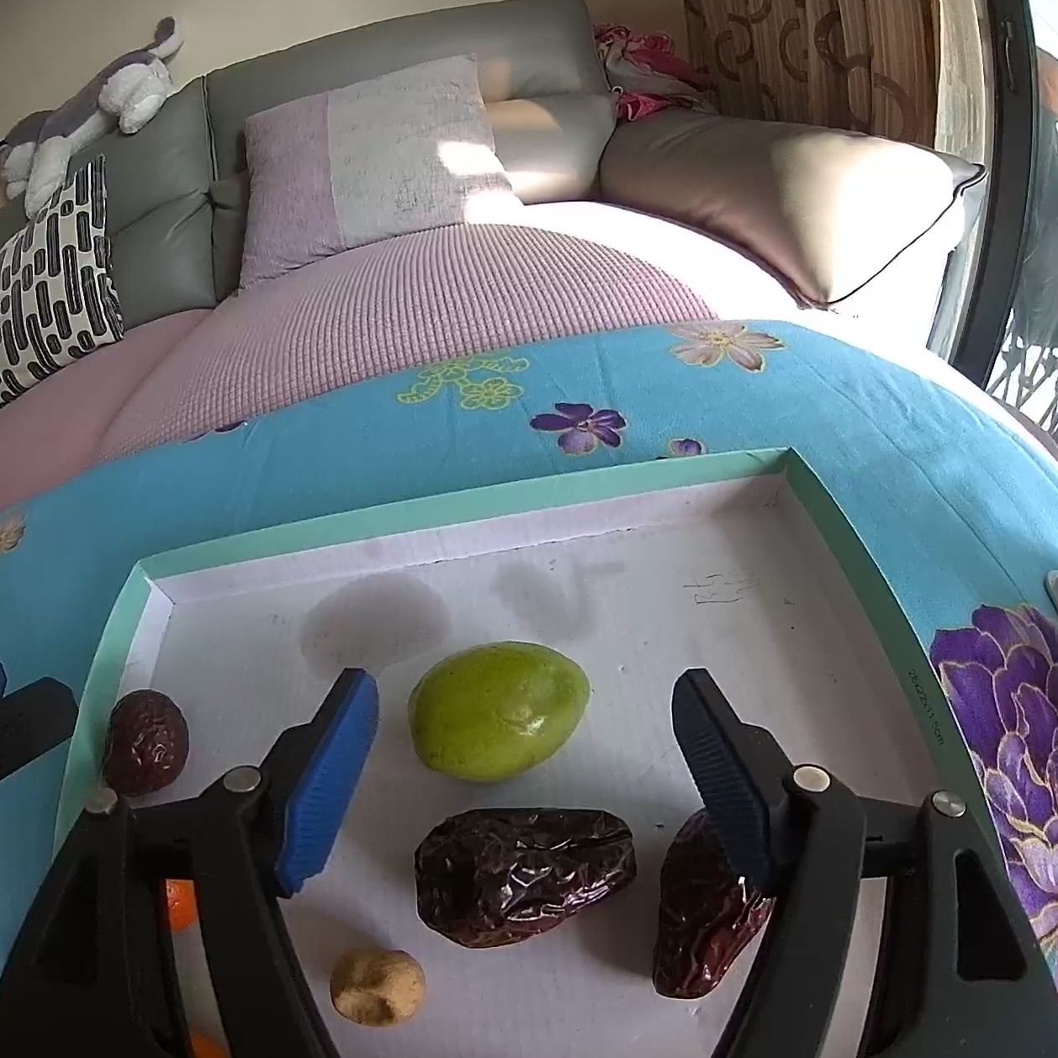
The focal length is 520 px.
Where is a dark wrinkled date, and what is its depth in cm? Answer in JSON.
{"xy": [498, 874], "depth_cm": 9.9}
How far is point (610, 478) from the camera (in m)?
0.19
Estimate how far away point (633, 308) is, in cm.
38.2
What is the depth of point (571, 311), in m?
0.38
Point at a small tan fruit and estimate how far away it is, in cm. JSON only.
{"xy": [372, 972], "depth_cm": 9.1}
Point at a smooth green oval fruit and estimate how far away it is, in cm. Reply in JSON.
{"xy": [493, 710], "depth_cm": 12.6}
